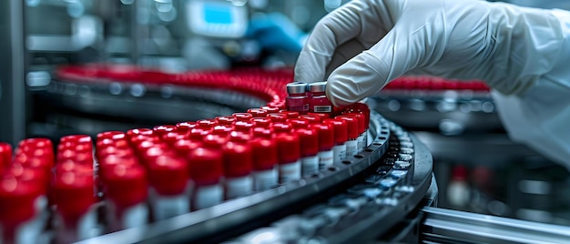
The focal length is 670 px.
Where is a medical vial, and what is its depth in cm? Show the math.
Location: (125, 196)
Edge pixels: (126, 160), (126, 228)
Apparent span = 228 - 160 = 68 px
True span ~ 3.2 cm
Depth = focal length * true span / apparent span = 670 * 3.2 / 68 = 31.5 cm
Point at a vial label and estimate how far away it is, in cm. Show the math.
Location: (169, 206)
Edge pixels: (152, 209), (189, 202)
Apparent span = sqrt((189 - 152)**2 + (209 - 202)**2) = 38 px
True span ~ 1.9 cm
Depth = focal length * true span / apparent span = 670 * 1.9 / 38 = 33.5 cm
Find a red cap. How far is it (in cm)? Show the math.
Location: (73, 194)
Edge pixels: (72, 223), (76, 168)
Apparent span = sqrt((76 - 72)**2 + (223 - 168)**2) = 55 px
True span ~ 2.5 cm
Depth = focal length * true span / apparent span = 670 * 2.5 / 55 = 30.5 cm
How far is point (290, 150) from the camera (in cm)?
38.9
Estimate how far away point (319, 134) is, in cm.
42.2
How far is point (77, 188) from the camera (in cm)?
30.7
